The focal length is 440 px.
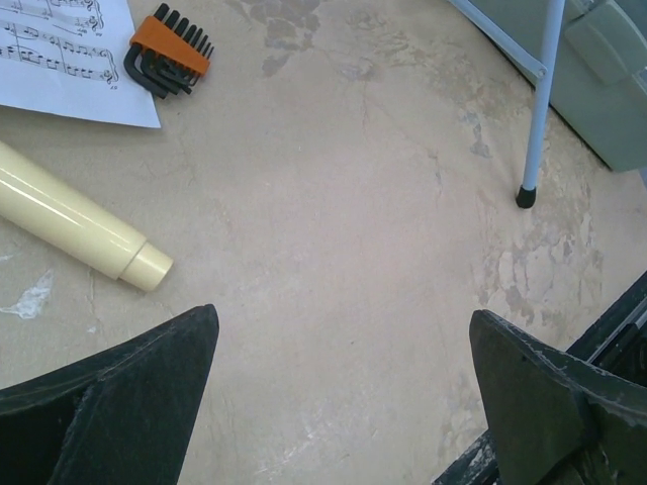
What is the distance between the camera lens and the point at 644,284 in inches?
22.85

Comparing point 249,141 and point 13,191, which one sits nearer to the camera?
point 13,191

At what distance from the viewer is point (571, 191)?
545mm

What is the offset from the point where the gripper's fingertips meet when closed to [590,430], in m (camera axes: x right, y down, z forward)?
(0.037, 0.006, -0.082)

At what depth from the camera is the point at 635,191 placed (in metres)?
0.63

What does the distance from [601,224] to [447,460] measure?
0.40 meters

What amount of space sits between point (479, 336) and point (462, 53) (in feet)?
1.52

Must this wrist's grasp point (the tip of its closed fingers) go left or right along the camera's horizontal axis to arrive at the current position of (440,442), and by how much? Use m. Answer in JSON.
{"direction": "right", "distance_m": 0.093}

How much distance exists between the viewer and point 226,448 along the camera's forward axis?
286 millimetres

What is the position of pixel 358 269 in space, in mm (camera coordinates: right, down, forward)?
(30, 22, 365)

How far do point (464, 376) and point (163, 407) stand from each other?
337 millimetres

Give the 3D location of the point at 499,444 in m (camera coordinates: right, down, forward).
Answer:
(0.047, 0.054, 0.111)

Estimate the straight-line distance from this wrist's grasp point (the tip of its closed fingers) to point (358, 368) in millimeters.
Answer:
209

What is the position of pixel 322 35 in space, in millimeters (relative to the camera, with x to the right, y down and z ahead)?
(0, -193, 408)

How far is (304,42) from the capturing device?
396mm

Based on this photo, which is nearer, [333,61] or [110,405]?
[110,405]

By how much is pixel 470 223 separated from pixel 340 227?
0.515 feet

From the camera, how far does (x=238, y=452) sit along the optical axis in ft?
0.95

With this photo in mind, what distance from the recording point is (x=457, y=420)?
1.228ft

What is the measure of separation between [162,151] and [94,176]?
0.05 meters

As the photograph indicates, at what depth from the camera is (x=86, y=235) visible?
25.3cm

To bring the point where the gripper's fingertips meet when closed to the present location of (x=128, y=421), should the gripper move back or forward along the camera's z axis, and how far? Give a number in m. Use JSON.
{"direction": "back", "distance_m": 0.053}

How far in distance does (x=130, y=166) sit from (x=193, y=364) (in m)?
0.21

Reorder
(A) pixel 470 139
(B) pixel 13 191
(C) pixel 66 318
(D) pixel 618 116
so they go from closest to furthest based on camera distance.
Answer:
(B) pixel 13 191
(C) pixel 66 318
(A) pixel 470 139
(D) pixel 618 116

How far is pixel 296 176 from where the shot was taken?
1.176 feet

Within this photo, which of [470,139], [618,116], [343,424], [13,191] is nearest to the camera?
[13,191]

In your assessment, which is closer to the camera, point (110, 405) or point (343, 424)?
point (110, 405)
